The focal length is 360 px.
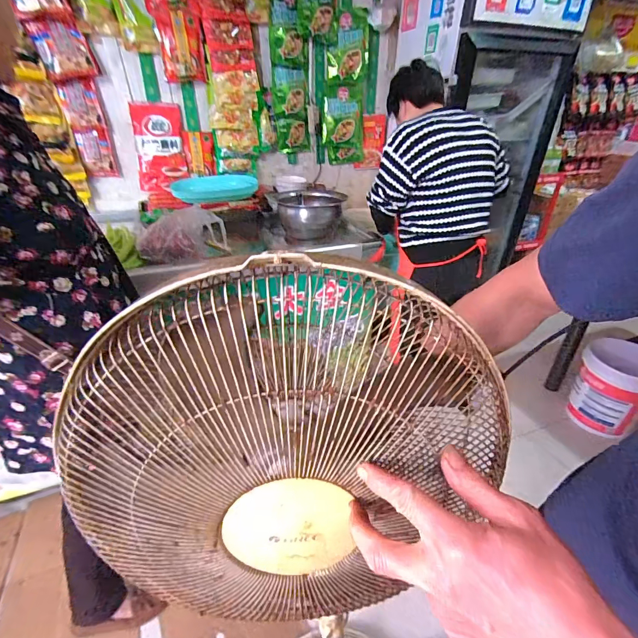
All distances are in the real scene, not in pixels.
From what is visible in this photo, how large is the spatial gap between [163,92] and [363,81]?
86.3 centimetres

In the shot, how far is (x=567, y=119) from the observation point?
200.4cm

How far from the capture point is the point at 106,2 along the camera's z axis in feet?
4.074

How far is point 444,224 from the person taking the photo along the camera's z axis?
1188 millimetres

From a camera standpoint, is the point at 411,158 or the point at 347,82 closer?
the point at 411,158

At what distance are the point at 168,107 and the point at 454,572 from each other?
172.5 centimetres

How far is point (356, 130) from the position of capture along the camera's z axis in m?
1.721

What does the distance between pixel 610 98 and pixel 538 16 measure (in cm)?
115.7

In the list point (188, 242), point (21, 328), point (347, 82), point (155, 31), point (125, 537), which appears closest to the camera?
point (125, 537)

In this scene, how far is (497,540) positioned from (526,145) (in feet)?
6.055

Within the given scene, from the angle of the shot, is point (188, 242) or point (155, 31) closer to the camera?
point (188, 242)

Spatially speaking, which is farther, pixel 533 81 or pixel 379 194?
pixel 533 81

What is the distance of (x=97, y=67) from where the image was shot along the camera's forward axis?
131.0cm

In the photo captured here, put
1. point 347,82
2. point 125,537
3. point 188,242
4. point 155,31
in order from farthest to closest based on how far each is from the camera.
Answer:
point 347,82 > point 155,31 > point 188,242 > point 125,537

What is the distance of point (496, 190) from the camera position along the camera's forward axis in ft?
4.129

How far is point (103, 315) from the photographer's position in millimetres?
698

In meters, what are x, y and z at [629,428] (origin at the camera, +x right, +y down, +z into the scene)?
(1.295, 0.457, 1.513)

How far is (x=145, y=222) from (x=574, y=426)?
6.502ft

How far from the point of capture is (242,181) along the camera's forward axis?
1616 mm

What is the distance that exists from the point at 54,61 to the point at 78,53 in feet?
0.275

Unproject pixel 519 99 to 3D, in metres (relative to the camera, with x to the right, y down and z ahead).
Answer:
(0.814, -0.894, 1.476)

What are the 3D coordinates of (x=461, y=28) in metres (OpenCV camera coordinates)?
(0.485, -0.990, 1.237)

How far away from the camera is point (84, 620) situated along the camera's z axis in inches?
36.92
